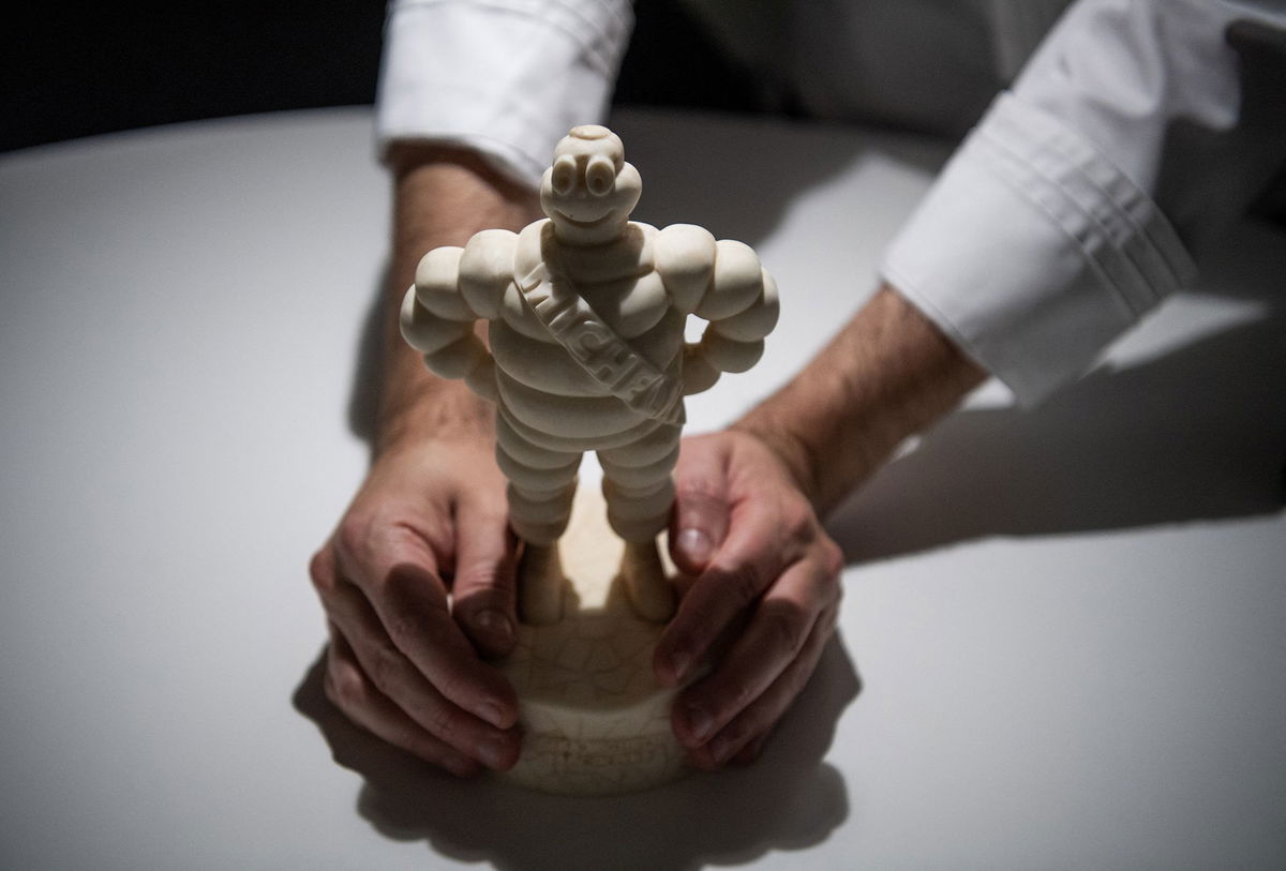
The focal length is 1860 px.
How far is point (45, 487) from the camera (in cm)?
106.7
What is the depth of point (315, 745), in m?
0.929
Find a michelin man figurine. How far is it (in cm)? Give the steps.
Position in the image: (586, 356)
Opposite edges: (525, 752), (592, 124)
Size in pixels = sqrt((592 - 525)^2 + (752 - 124)^2) = 632 px
Actual size ≈ 27.0 cm
Depth = focal length * actual size / size in pixels = 1860 * 27.0 / 632 = 79.5 cm
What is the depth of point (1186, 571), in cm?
102.7
